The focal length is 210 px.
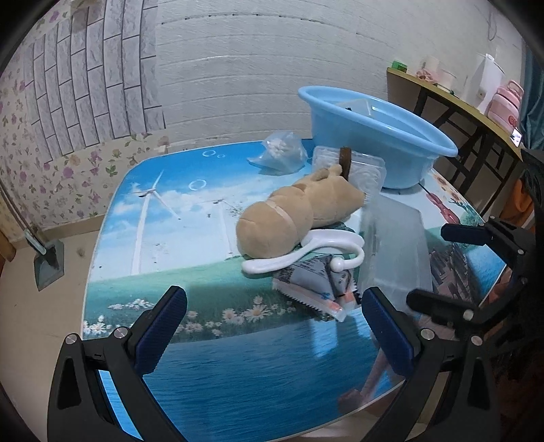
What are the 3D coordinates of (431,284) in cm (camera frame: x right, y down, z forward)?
(15.3, 5.5, 15.4)

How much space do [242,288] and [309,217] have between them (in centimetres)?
7.4

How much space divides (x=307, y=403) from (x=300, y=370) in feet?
0.080

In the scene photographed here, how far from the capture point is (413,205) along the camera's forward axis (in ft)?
0.791

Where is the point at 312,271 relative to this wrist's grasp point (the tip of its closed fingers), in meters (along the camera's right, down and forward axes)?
(0.026, -0.006, 0.002)

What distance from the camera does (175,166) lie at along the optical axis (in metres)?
0.266

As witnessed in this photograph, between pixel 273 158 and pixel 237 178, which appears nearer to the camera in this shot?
pixel 273 158

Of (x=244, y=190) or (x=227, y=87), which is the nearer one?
(x=244, y=190)

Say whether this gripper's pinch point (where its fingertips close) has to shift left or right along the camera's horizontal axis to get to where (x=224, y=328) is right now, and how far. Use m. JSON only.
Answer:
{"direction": "left", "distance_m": 0.033}

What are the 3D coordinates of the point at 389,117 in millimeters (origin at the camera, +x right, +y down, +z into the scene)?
(230, -217, 325)

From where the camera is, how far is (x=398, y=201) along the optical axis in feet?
0.800

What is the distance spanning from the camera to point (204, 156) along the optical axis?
285 millimetres

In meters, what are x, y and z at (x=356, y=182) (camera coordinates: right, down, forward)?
(0.088, -0.047, 0.205)

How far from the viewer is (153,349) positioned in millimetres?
64

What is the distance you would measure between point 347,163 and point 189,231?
167 mm

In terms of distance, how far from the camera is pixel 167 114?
589 millimetres

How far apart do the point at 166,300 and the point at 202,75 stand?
0.716 m

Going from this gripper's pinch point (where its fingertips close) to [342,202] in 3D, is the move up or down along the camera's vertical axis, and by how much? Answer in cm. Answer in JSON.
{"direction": "up", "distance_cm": 5.5}

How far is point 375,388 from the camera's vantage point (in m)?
0.099

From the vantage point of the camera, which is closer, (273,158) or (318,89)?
(273,158)

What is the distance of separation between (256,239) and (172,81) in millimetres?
693

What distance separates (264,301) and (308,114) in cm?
79.1

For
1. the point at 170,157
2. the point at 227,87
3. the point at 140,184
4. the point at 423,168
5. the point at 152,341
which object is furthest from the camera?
the point at 227,87

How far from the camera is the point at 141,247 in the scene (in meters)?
0.170

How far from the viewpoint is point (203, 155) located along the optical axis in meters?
0.287

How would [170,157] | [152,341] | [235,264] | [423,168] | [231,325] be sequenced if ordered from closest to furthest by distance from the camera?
1. [152,341]
2. [231,325]
3. [235,264]
4. [423,168]
5. [170,157]

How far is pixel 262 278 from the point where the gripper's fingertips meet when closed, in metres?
0.030
